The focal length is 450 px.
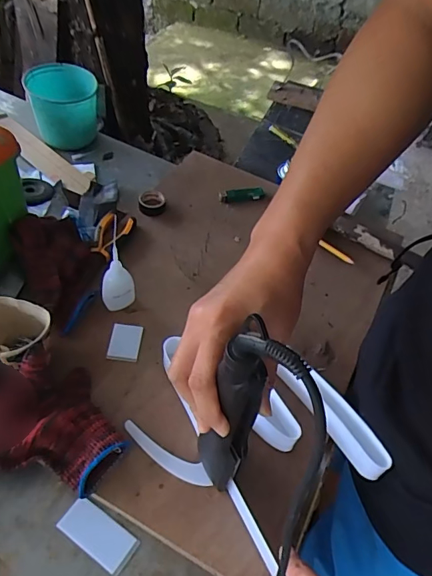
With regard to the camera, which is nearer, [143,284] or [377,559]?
[377,559]

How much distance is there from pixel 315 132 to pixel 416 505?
37.5 cm

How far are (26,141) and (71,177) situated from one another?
0.140 meters

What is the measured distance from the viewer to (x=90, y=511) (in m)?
0.469

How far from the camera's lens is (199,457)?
499 mm

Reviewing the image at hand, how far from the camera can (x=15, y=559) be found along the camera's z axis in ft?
1.429

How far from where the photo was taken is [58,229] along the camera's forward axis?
0.642 metres

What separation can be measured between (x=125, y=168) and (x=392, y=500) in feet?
2.228

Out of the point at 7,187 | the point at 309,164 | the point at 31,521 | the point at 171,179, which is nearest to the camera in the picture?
the point at 309,164

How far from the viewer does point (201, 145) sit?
6.492 ft

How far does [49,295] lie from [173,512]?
31.5 cm

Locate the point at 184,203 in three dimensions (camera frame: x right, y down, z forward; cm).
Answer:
(-5.4, -14.5, 77.5)

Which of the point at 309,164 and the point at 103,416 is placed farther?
the point at 103,416

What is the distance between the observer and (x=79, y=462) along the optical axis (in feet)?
1.552

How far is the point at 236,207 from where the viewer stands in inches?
30.25

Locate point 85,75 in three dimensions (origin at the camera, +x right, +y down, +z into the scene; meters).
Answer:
(-0.232, -0.377, 0.805)

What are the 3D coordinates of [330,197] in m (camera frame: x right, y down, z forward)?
(0.094, -0.075, 0.372)

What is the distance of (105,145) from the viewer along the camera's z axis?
86.2 centimetres

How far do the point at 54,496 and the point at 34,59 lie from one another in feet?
4.793

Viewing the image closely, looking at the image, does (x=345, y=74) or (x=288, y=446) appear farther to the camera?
(x=288, y=446)

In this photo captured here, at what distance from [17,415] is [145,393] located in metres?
0.146

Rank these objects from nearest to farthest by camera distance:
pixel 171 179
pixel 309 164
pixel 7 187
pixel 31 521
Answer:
pixel 309 164 → pixel 31 521 → pixel 7 187 → pixel 171 179

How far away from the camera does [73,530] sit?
1.497 feet
